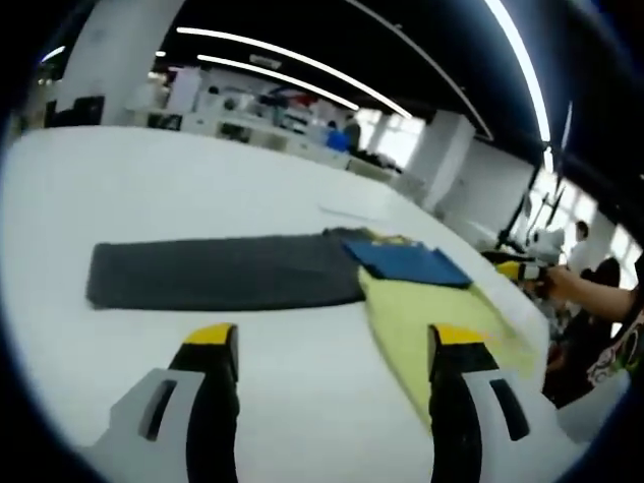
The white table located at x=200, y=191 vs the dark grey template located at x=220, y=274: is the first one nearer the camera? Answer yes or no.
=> No
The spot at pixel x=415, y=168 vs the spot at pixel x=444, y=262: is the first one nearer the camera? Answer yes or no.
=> No
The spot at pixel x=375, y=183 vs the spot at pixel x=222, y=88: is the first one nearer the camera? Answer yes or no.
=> Yes
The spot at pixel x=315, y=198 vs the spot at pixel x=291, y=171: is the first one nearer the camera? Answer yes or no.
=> Yes
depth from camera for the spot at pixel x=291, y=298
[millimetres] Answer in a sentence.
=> The camera is 211 mm from the spot at pixel x=291, y=298.
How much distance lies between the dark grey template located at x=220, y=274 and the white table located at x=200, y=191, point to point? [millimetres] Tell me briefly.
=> ~211 mm
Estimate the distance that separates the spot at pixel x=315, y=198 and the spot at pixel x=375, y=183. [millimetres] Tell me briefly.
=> Around 732 mm.
